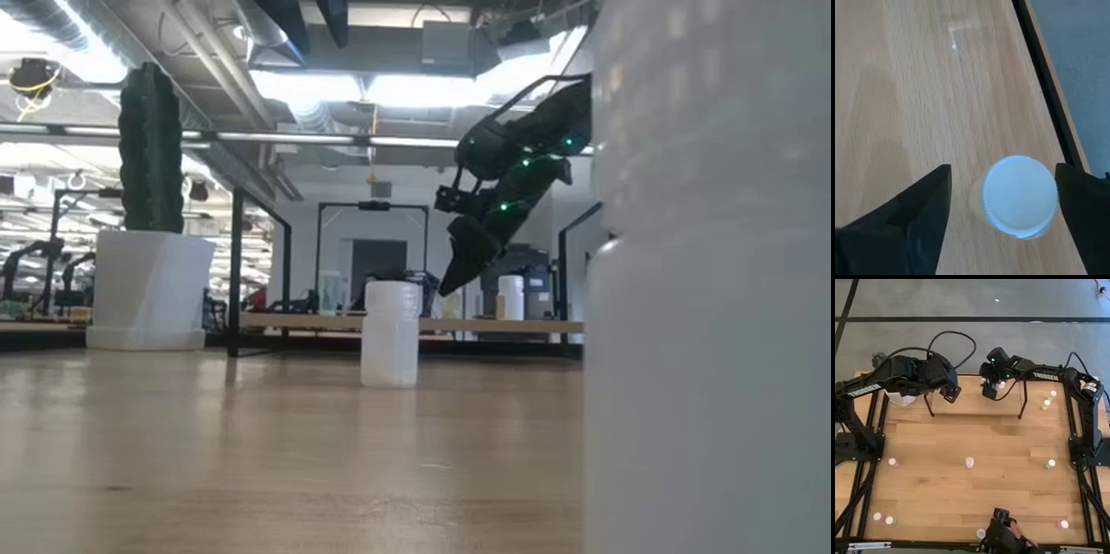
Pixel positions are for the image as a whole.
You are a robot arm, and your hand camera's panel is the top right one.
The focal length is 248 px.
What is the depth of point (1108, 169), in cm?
111.6
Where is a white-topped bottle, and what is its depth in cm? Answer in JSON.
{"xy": [1018, 195], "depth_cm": 8.2}
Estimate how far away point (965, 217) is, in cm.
13.5
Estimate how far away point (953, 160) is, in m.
0.143
